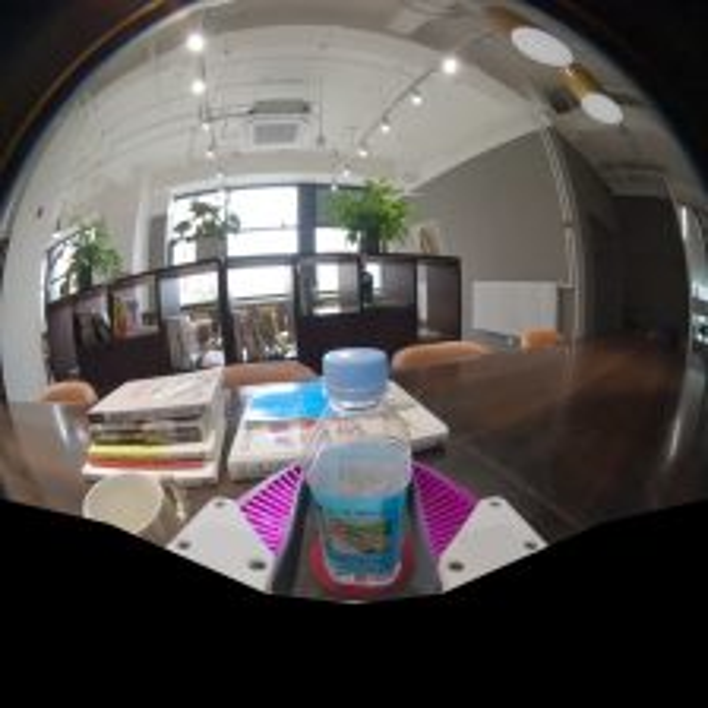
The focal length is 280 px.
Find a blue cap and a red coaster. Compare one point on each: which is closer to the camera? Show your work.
Blue cap: at (358, 374), depth ≈ 12.5 cm
Red coaster: at (314, 554), depth ≈ 18.2 cm
Compare the depths: 12.5 < 18.2
Closer: blue cap
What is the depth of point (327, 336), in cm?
146.8
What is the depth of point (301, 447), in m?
0.311
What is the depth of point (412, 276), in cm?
167.1
